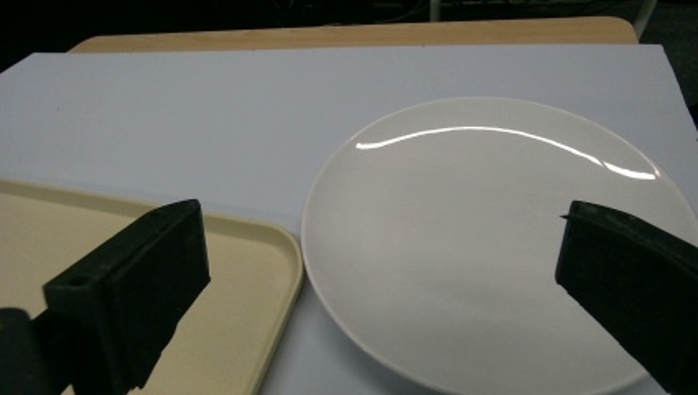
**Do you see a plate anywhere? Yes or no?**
Yes

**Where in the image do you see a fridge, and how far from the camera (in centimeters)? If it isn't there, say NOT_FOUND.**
NOT_FOUND

